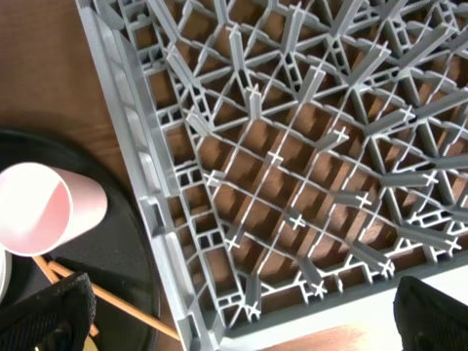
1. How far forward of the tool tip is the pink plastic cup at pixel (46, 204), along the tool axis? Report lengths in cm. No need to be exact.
20 cm
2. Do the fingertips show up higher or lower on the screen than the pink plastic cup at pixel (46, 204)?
Lower
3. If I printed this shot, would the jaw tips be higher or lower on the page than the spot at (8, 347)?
Higher
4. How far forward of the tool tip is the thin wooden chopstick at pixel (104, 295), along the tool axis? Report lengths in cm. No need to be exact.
17 cm
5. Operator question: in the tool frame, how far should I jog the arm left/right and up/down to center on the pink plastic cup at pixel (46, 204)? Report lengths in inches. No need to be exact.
8 in left, 3 in down
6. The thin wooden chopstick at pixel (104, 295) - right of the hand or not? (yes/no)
No
